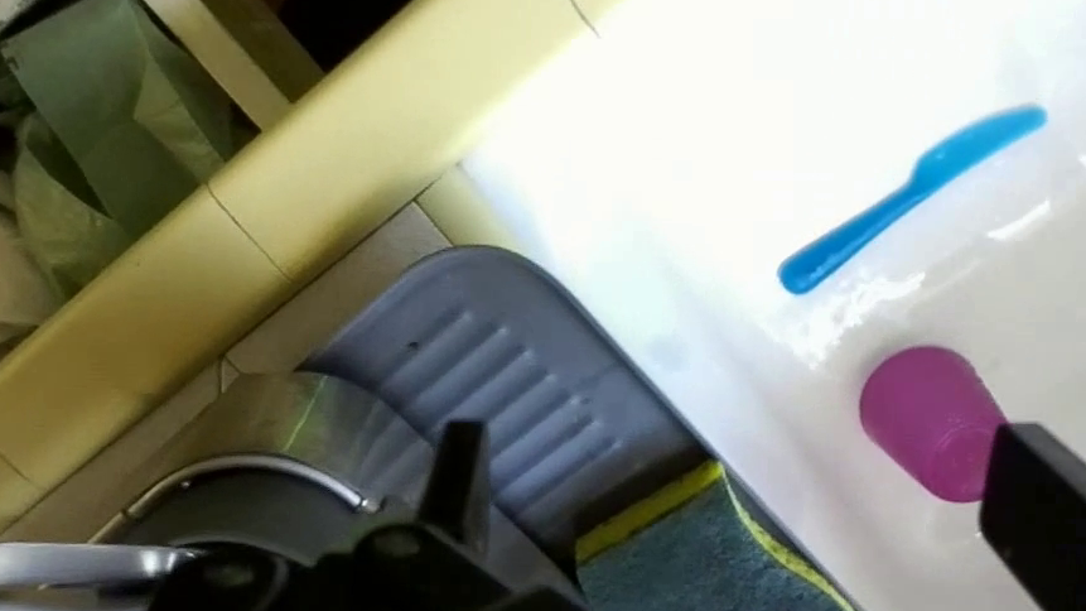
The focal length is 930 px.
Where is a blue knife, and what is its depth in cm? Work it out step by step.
Pixel: (911, 197)
Endpoints: (781, 283), (1034, 103)
Apparent size = sqrt((1034 - 781)^2 + (283 - 103)^2) = 310 px
True size ≈ 17.2 cm
Depth = focal length * true size / apparent size = 930 * 17.2 / 310 = 51.6 cm
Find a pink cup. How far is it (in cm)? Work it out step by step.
Pixel: (930, 415)
Endpoints: (899, 465), (978, 376)
Apparent size = sqrt((978 - 899)^2 + (465 - 376)^2) = 119 px
True size ≈ 7.0 cm
Depth = focal length * true size / apparent size = 930 * 7.0 / 119 = 54.7 cm
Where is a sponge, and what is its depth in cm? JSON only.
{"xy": [709, 586], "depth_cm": 35.8}
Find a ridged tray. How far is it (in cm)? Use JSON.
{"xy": [488, 379], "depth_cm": 35.0}
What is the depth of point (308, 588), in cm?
11.4
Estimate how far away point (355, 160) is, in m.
0.358
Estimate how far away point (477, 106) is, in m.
0.354
